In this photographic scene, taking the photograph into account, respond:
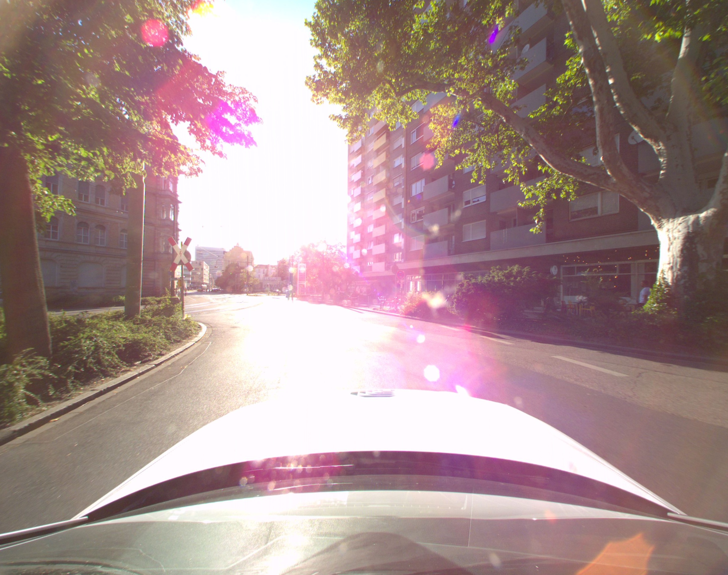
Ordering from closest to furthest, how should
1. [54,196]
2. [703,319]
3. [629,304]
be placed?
[54,196]
[703,319]
[629,304]

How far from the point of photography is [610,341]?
761 centimetres

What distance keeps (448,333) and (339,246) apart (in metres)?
61.9

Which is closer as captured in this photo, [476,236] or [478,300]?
[478,300]

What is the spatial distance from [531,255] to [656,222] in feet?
30.2

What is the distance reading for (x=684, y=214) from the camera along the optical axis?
684cm

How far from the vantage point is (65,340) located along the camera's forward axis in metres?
4.59

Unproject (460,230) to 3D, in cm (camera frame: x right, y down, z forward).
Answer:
(756, -459, 2265)

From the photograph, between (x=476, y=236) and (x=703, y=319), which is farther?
(x=476, y=236)

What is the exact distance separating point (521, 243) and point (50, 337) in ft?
65.7

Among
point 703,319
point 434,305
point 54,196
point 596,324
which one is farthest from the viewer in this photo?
point 434,305

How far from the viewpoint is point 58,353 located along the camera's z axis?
4236 millimetres

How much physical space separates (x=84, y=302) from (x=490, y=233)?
33.6m

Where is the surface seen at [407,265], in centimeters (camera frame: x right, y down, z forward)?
(365, -194, 2615)

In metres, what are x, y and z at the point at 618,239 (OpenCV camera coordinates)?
(11.71, -2.13, 12.78)

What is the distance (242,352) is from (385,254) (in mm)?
36879

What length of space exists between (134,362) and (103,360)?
0.70m

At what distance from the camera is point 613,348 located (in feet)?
23.6

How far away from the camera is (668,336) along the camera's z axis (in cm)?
670

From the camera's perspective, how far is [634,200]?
25.0ft

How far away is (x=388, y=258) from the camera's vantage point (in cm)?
4341

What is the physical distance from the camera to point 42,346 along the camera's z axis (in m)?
3.86

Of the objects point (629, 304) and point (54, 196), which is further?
point (629, 304)
